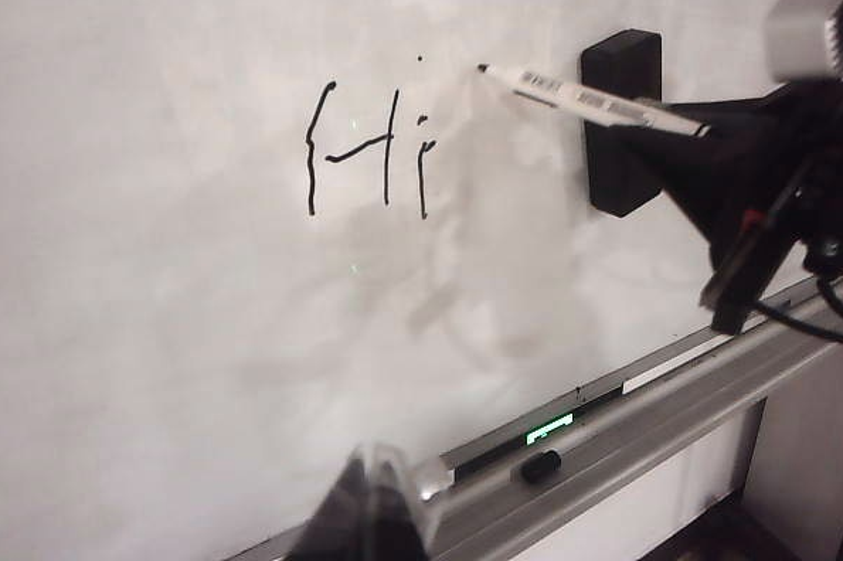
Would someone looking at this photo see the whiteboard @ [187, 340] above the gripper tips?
yes
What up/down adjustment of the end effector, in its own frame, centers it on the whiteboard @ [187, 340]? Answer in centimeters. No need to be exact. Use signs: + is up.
-13
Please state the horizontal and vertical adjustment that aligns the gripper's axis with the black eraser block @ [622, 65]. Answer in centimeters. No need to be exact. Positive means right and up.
+13, -3
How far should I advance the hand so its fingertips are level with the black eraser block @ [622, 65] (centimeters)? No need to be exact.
34
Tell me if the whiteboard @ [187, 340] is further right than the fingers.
no
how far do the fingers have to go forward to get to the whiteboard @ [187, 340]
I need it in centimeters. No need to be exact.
19
